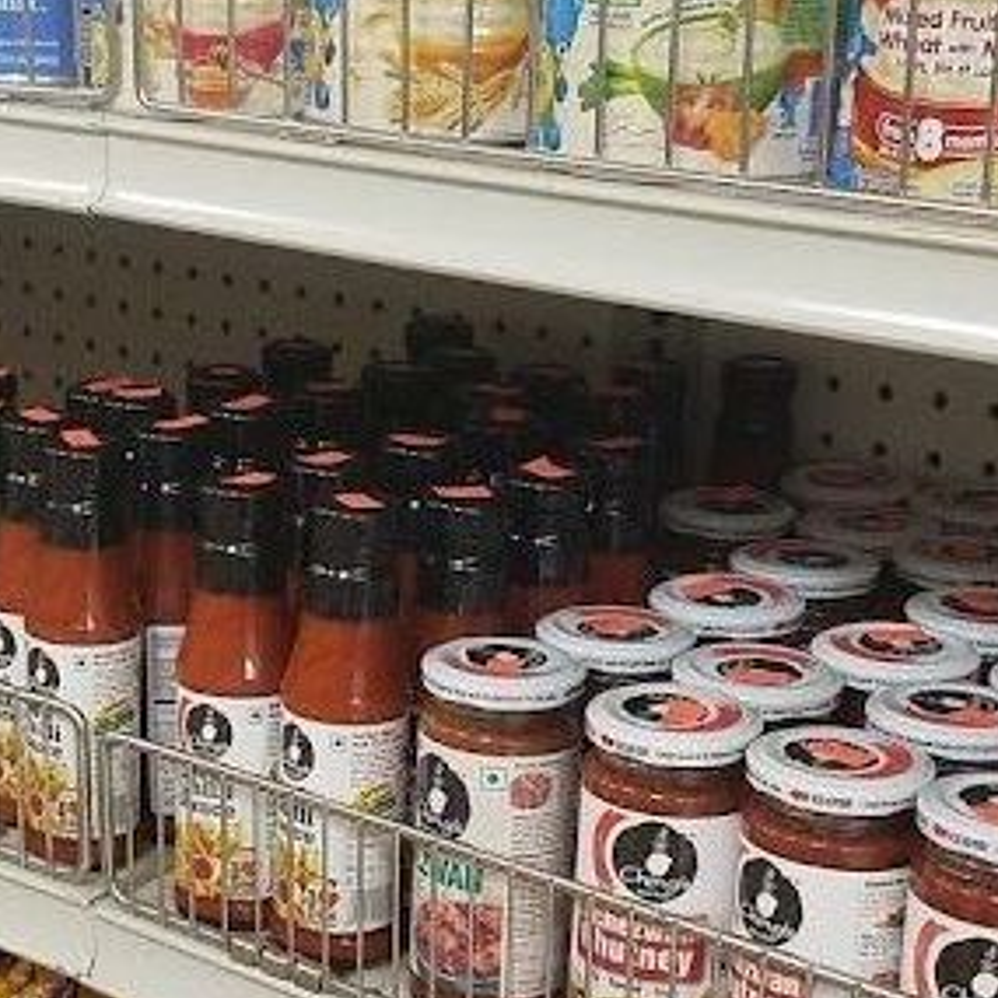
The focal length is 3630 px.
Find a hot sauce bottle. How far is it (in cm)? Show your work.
Position in the image: (344, 744)
Edges: (334, 964), (355, 491)
Size in pixels = √((355 - 334)² + (964 - 491)²) = 473 px
Actual size ≈ 16.2 cm
Distance = focal length · actual size / size in pixels = 3630 · 16.2 / 473 = 124.3 cm
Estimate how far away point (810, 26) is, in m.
1.093
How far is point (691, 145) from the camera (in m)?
1.110
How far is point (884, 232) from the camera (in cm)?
105.8
